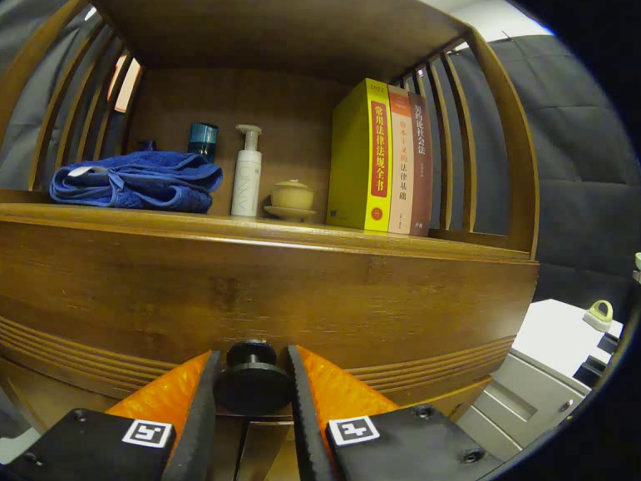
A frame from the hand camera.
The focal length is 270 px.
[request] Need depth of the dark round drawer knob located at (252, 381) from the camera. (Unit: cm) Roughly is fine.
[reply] Roughly 10 cm
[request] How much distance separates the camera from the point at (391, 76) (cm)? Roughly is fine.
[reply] Roughly 53 cm
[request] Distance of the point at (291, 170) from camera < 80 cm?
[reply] Yes
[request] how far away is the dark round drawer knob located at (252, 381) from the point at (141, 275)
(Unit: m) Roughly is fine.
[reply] Roughly 0.09 m
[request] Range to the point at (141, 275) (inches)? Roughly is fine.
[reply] Roughly 5 in
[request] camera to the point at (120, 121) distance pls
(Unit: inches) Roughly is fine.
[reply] Roughly 16 in
